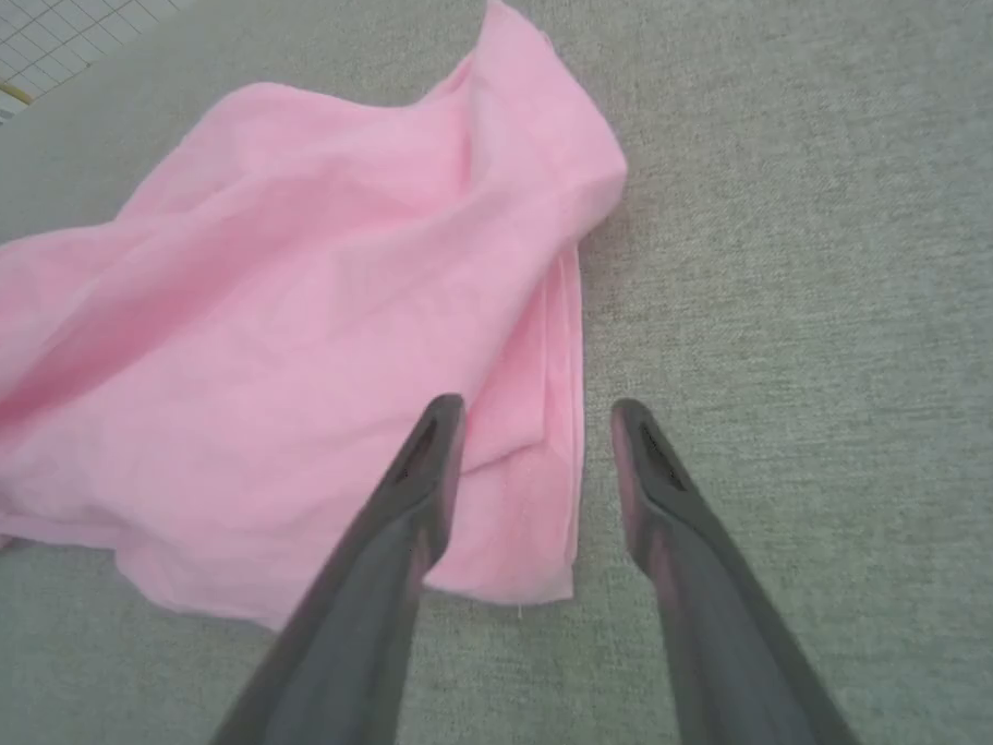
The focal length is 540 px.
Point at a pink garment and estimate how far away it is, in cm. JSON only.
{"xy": [156, 376], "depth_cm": 15.9}
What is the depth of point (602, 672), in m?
0.113
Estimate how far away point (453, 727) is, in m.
0.122
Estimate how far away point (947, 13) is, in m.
0.129
